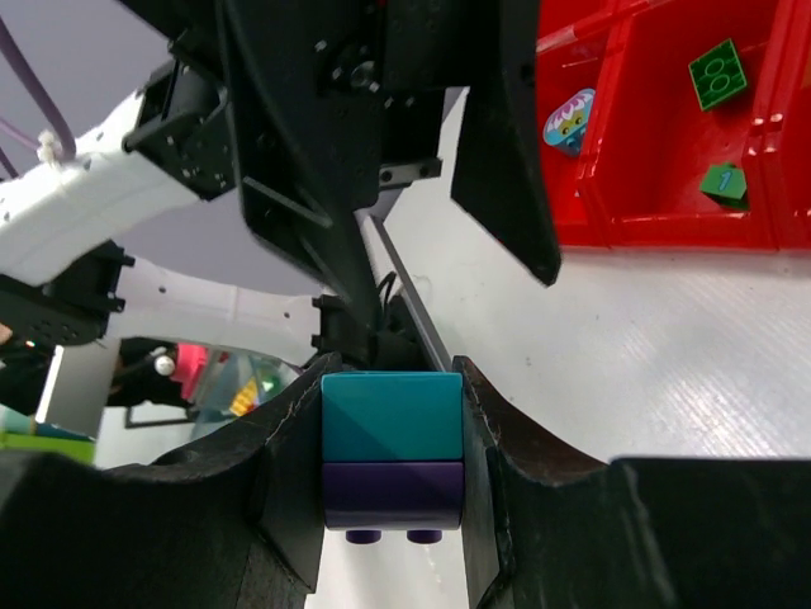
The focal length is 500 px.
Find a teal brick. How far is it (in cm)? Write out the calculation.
Position in the image: (384, 418)
Edge pixels: (392, 373), (392, 461)
Size in pixels = 461 - 373 = 88 px
Actual size ≈ 2.0 cm
Distance from the camera = focal length * actual size / size in pixels = 500 * 2.0 / 88 = 11.4 cm
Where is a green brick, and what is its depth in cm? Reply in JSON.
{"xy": [716, 72], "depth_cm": 36.8}
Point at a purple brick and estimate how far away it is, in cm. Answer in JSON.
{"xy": [368, 495], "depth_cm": 11.1}
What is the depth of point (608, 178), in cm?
37.5
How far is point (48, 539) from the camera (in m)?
0.04
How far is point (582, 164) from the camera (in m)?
0.38
